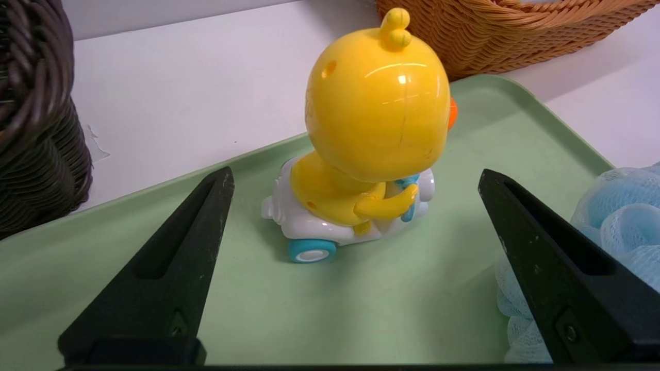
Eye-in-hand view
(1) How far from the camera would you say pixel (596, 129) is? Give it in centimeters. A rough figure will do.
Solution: Approx. 28 centimeters.
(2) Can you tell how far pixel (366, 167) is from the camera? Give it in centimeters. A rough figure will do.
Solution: Approx. 11 centimeters.
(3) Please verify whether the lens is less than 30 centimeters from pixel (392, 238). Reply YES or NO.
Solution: YES.
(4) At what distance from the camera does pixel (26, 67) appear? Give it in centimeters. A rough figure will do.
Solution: Approx. 10 centimeters.
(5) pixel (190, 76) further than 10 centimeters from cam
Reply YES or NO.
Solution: YES.
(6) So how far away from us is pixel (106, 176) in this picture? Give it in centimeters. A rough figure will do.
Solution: Approx. 20 centimeters.
